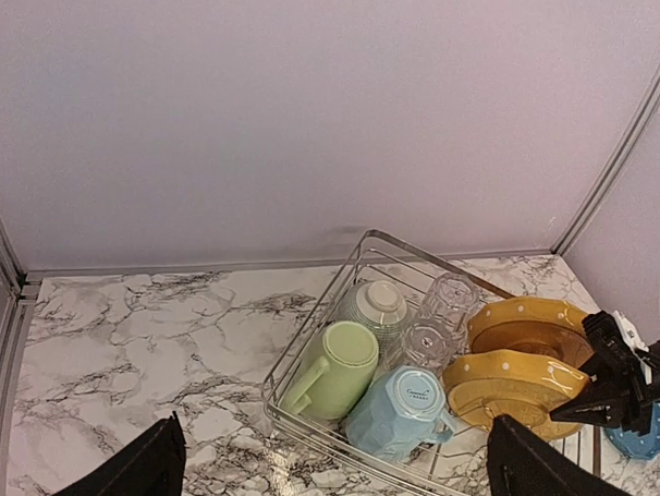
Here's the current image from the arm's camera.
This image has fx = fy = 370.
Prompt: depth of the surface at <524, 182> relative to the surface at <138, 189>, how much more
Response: 7.8 in

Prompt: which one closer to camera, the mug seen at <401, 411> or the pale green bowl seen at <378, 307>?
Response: The mug

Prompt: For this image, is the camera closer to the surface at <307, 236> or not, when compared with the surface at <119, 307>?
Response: No

